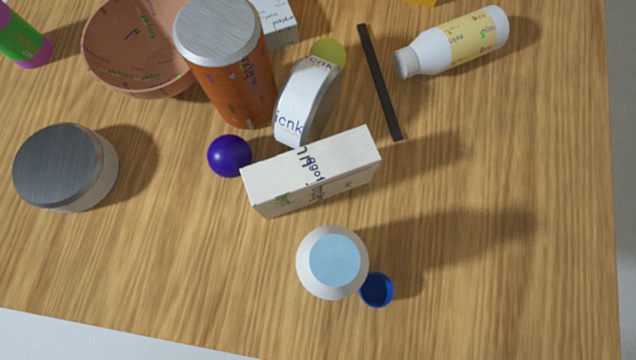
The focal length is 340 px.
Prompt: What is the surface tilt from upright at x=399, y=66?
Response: 0°.

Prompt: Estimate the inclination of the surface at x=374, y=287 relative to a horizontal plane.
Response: 0°.

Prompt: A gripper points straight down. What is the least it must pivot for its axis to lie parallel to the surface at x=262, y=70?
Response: 0°.

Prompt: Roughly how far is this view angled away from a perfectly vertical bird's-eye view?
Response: 15°.

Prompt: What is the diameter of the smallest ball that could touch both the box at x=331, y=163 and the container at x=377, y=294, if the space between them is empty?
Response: 8.0 centimeters.

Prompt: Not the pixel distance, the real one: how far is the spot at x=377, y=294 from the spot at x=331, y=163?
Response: 13.4 centimeters.

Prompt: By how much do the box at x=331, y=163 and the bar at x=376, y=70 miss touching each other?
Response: 4.0 centimeters.

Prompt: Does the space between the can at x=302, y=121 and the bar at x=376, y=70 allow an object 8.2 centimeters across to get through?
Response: No.

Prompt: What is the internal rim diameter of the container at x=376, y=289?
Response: 2.8 centimeters.

